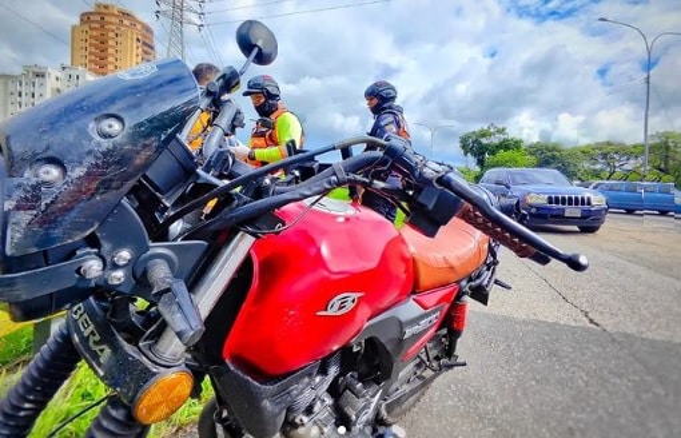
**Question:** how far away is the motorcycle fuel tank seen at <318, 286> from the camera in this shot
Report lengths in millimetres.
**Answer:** about 843 millimetres

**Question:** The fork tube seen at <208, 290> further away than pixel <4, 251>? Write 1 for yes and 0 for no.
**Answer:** 1

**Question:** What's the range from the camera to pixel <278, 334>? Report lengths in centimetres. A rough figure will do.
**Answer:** about 83 centimetres

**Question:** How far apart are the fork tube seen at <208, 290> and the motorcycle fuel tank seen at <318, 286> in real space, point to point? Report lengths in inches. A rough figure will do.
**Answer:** about 7 inches

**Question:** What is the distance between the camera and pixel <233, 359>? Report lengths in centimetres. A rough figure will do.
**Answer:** about 85 centimetres

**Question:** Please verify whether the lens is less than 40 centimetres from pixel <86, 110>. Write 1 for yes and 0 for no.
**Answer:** 0

